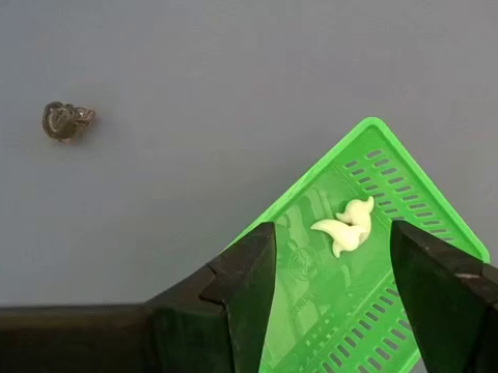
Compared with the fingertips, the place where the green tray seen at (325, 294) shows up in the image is lower.
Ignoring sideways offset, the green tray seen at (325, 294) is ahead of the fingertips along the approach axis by 8.5 centimeters.
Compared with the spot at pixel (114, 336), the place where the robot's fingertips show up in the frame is higher.
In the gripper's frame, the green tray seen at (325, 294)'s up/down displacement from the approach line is 8.6 centimeters down.
